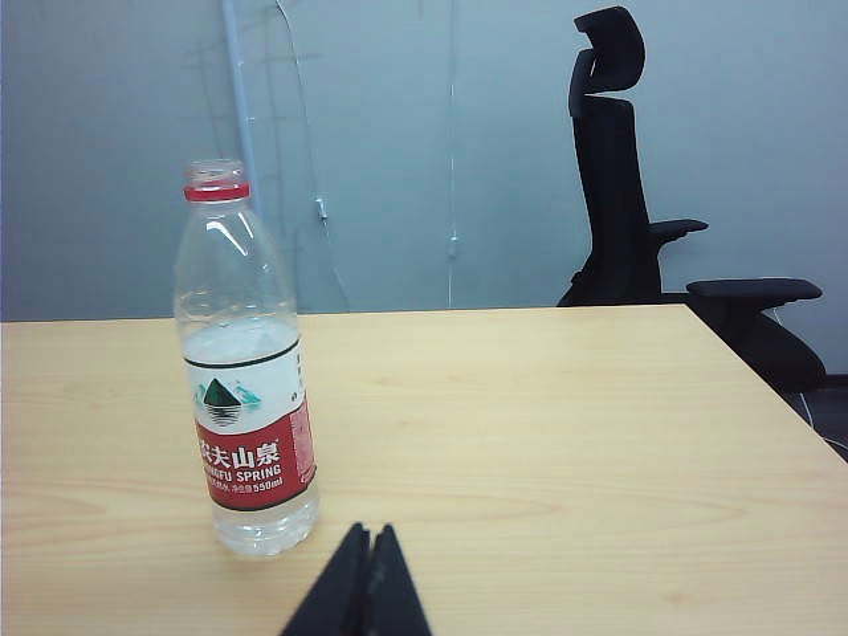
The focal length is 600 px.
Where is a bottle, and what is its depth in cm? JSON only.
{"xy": [245, 372], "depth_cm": 30.9}
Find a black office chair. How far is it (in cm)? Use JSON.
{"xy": [636, 213], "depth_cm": 120.5}
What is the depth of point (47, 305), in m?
2.003
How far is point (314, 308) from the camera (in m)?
1.991
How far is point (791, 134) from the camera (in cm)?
173.7
